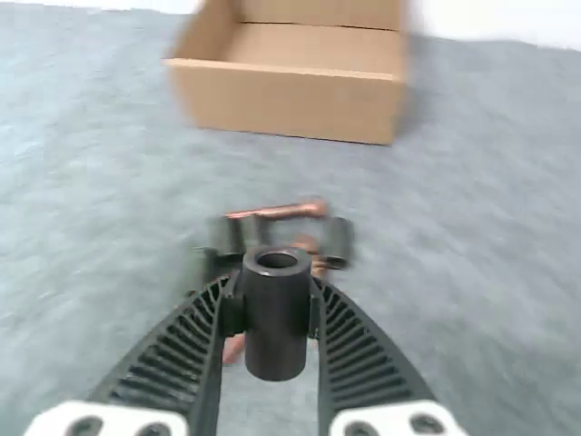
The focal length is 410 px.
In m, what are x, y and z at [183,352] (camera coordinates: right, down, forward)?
(-0.027, 0.031, 0.095)

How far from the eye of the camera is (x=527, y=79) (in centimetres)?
40.2

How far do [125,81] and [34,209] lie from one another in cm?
17.1

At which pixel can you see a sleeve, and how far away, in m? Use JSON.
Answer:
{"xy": [274, 328], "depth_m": 0.121}

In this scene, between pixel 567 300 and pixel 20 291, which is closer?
pixel 567 300

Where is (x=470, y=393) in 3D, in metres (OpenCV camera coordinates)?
(0.099, 0.101, 0.237)

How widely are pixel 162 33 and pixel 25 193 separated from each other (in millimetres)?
253

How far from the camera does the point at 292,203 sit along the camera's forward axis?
0.324m

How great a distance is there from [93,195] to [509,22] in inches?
17.64

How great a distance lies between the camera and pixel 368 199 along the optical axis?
32.3 cm

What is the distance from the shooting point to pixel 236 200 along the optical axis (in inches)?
12.96

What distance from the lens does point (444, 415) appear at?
7.6 cm

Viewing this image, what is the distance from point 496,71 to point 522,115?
6.9 cm

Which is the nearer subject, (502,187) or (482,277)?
(482,277)

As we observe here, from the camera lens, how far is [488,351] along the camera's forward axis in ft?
0.820

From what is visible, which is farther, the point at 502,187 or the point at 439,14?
the point at 439,14

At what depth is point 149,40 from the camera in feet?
1.569

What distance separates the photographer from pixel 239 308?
12.0 cm
